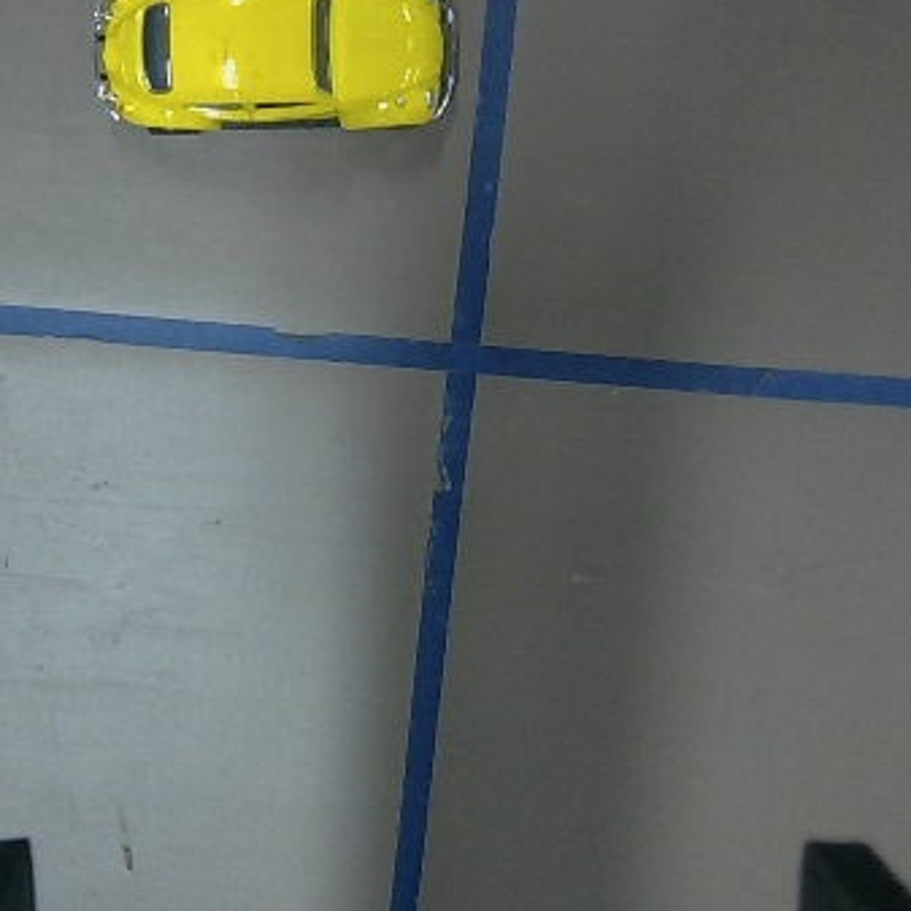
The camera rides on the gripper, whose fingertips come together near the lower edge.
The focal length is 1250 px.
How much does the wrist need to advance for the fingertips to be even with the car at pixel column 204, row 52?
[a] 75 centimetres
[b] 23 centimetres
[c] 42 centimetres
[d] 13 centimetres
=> b
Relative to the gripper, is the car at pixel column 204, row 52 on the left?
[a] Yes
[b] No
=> a
